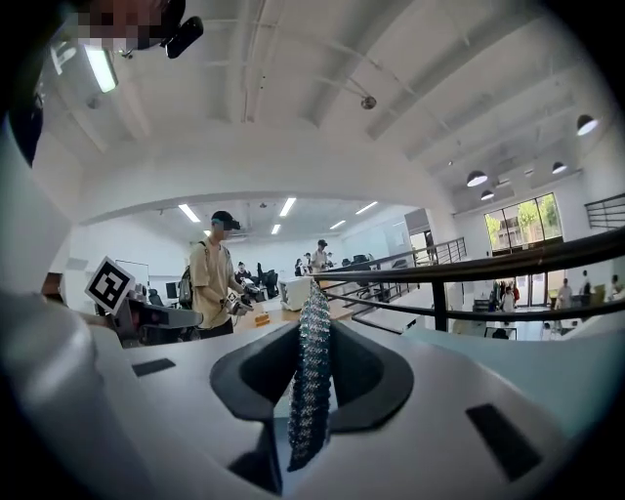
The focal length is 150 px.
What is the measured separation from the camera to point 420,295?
2.711m

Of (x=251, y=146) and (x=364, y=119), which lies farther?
(x=364, y=119)

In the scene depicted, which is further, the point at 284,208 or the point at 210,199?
the point at 284,208

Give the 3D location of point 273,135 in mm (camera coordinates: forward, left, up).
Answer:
(1977, 667, 1777)

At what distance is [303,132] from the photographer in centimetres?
220.3

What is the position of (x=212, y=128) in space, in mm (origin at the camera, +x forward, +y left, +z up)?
(1579, 1554, 1777)

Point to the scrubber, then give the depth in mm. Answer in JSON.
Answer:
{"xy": [312, 372], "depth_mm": 74}

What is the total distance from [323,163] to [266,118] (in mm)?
1257

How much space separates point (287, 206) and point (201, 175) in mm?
2646

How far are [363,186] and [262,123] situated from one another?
6.928 feet

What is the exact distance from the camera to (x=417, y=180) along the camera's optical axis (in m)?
3.602

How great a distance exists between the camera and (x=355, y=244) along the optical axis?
632.4 centimetres

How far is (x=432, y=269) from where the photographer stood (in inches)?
23.68

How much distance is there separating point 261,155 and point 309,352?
237.6 cm

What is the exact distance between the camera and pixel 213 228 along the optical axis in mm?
1094

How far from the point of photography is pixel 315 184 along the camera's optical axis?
216.5 centimetres

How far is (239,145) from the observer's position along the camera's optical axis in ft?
5.708

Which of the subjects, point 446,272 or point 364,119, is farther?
point 364,119
